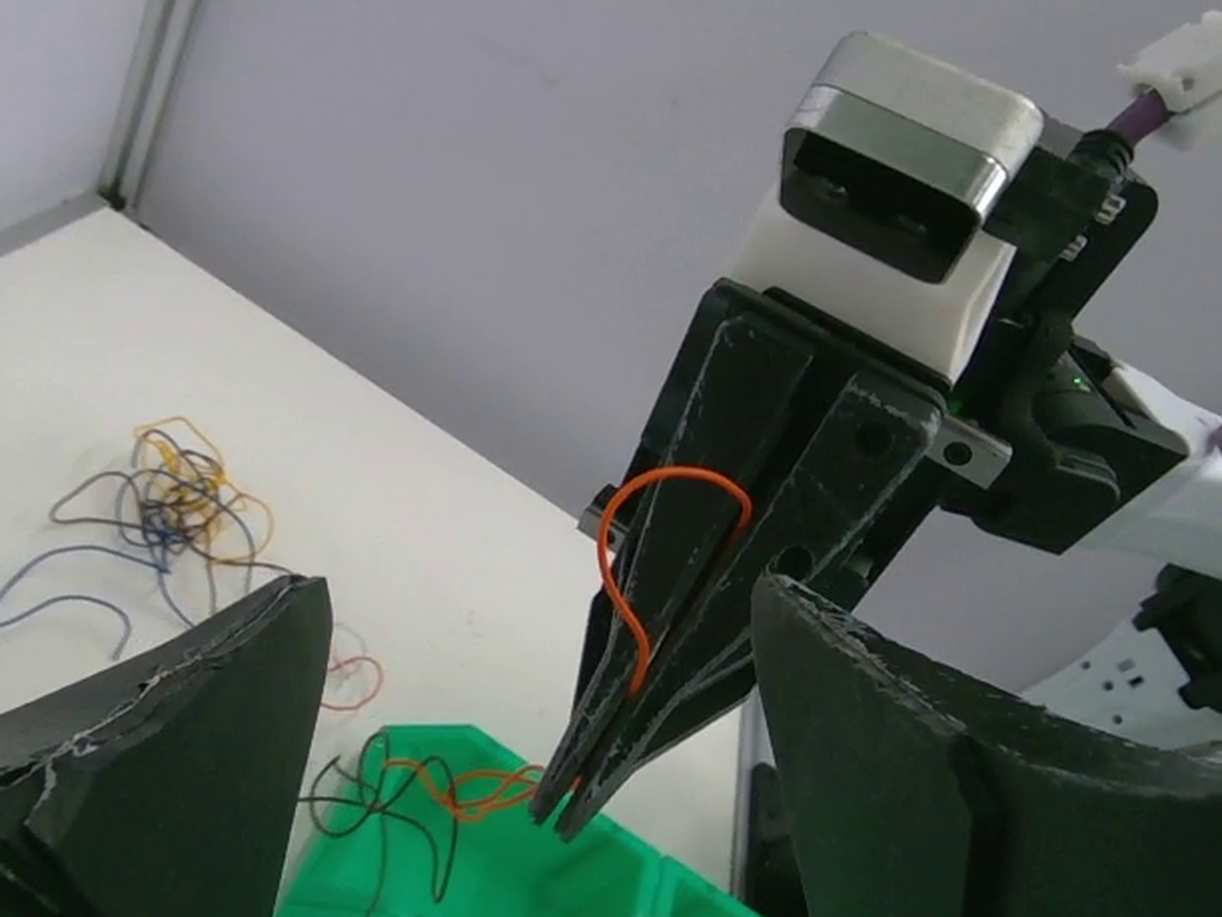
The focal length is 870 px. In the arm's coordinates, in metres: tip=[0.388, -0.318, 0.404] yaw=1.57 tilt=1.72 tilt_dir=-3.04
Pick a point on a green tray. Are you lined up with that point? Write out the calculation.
Green tray: pixel (590, 898)
Going straight down, the gripper lands: below the picture
Error right in the picture ≈ 0.247 m
Error up in the picture ≈ 0.143 m
Picture right, in the arm's axes = (cos(yaw), sin(yaw)) = (cos(1.57), sin(1.57)) = (0.001, 1.000)
Picture up, in the arm's axes = (-sin(yaw), cos(yaw)) = (-1.000, 0.001)
Move = error right × picture right + error up × picture up = 0.247 × (0.001, 1.000) + 0.143 × (-1.000, 0.001) = (-0.143, 0.247) m
Goal = tip + move = (0.388, -0.318) + (-0.143, 0.247) = (0.245, -0.071) m
Length of the move = √((-0.143)² + 0.247²) = 0.285 m
Lined up (within 0.02 m)? 0.285 ≥ 0.02, so no
